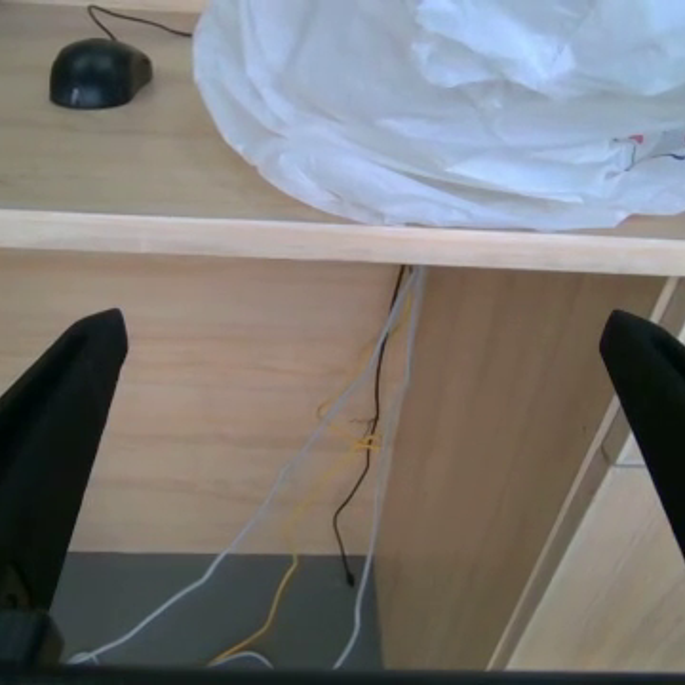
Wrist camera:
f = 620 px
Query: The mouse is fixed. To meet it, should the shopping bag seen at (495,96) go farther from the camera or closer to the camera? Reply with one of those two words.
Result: Farther
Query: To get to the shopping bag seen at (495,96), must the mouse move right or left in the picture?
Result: Right
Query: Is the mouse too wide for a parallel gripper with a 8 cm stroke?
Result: No
